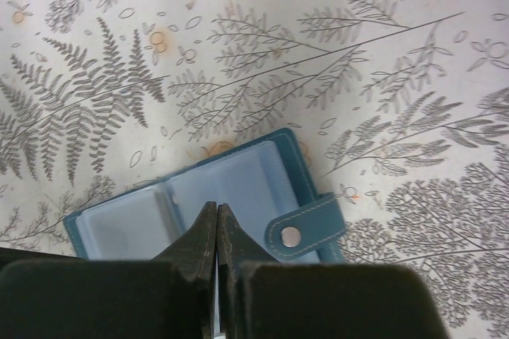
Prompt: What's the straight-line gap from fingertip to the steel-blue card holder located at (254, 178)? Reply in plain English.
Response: 3.8 cm in a straight line.

